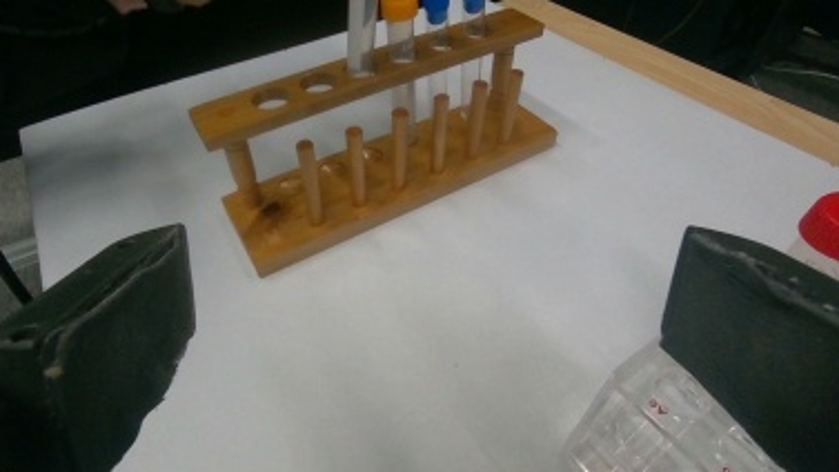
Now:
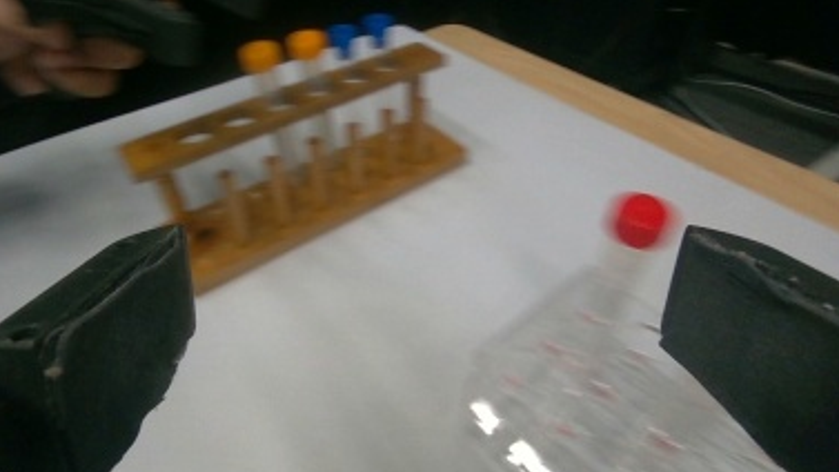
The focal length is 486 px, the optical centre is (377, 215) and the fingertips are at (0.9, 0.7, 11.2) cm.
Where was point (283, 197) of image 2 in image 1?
[361, 172]
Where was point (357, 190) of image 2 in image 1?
[438, 170]
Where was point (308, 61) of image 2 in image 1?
[399, 23]
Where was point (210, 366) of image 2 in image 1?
[274, 354]
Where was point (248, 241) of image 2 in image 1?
[320, 219]
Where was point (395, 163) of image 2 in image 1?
[478, 142]
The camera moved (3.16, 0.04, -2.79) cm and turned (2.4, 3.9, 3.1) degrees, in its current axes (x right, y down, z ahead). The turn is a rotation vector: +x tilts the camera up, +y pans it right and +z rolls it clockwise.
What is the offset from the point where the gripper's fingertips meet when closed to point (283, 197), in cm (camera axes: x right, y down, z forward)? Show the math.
Match in image 1: (361, 172)
Lens distortion: small
Corrected for the turn = (361, 172) rotated by (-2.4, -3.9, -3.1) degrees = (326, 194)
Shift in x = 326 - 283 = 43 px
Pixels from centre = 326 - 377 = -51 px
Depth = (focal length * move right - pixels from centre * move ahead) / shift = (486 * 3.16 - (-51) * (-2.79)) / 43 = (1535.76 - 142.29) / 43 = 1393.47 / 43 = 32.4 cm
Right of the camera = (x - centre x) * depth / focal length = (283 - 377) * 32.4 / 486 = -6.3 cm
Down from the camera = (y - centre y) * depth / focal length = (197 - 215) * 32.4 / 486 = -1.2 cm
From the fingertips = (right, down, depth) - fingertips = (-6.3, -1.2, 32.4) - (0.9, 0.7, 11.2) = (-7.2, -1.9, 21.2) cm
Would closing now pinch that exact spot? no
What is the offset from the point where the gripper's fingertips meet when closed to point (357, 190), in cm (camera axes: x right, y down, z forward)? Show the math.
Match in image 1: (438, 170)
Lens distortion: small
Corrected for the turn = (438, 170) rotated by (-2.4, -3.9, -3.1) degrees = (403, 188)
Shift in x = 403 - 357 = 46 px
Pixels from centre = 403 - 377 = 26 px
Depth = (focal length * move right - pixels from centre * move ahead) / shift = (486 * 3.16 - 26 * (-2.79)) / 46 = (1535.76 - (-72.54)) / 46 = 1608.3 / 46 = 35.0 cm
Right of the camera = (x - centre x) * depth / focal length = (357 - 377) * 35.0 / 486 = -1.4 cm
Down from the camera = (y - centre y) * depth / focal length = (190 - 215) * 35.0 / 486 = -1.8 cm
From the fingertips = (right, down, depth) - fingertips = (-1.4, -1.8, 35.0) - (0.9, 0.7, 11.2) = (-2.3, -2.5, 23.8) cm
Would closing now pinch that exact spot? no
